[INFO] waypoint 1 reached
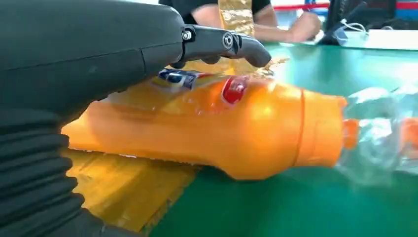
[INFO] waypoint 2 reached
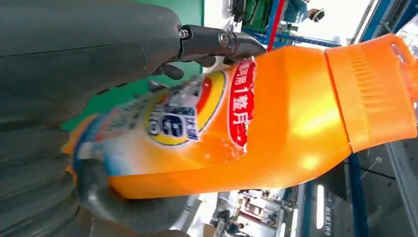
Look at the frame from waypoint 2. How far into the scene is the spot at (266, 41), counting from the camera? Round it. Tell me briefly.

Looks like 97in.

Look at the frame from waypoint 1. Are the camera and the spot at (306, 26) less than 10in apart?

No.

